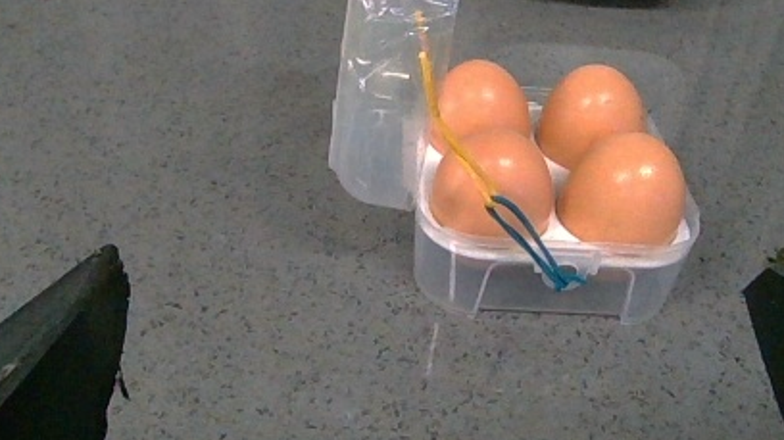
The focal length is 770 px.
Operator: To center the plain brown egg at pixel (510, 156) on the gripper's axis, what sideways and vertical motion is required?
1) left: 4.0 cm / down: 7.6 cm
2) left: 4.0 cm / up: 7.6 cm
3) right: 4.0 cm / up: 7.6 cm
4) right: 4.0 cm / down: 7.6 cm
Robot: 4
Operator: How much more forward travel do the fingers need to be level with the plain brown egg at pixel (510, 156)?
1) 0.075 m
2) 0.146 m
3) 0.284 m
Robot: 2
